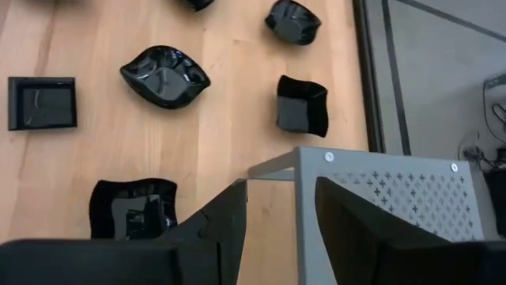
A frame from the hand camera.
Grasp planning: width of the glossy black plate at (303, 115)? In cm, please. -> About 8cm, judging by the image.
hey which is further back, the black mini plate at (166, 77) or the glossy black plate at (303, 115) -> The glossy black plate is deeper.
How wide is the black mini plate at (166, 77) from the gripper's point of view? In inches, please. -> About 3in.
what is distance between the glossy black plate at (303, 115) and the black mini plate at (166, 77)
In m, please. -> About 0.20m apart.
